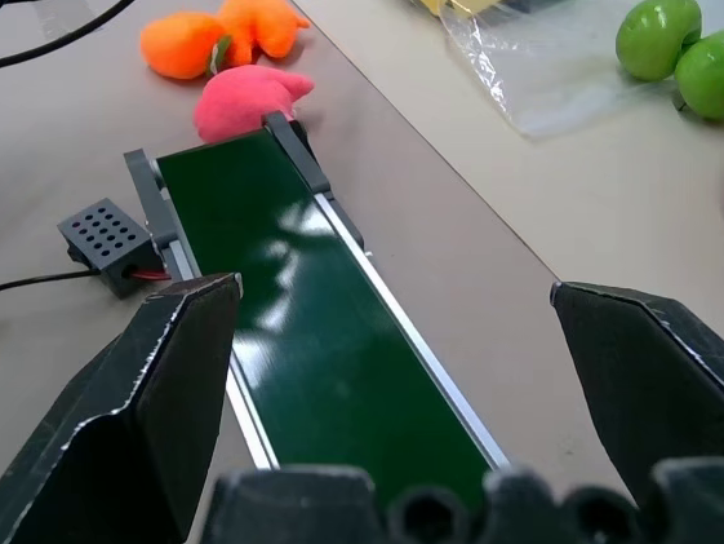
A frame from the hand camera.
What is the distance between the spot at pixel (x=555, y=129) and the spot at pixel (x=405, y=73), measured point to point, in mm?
159 mm
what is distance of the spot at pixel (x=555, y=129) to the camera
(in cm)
45.5 cm
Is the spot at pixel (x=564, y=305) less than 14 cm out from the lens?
yes
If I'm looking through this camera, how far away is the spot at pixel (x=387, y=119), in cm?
46.5 cm
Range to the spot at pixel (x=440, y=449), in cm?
20.9 cm
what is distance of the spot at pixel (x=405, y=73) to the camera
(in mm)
511 mm
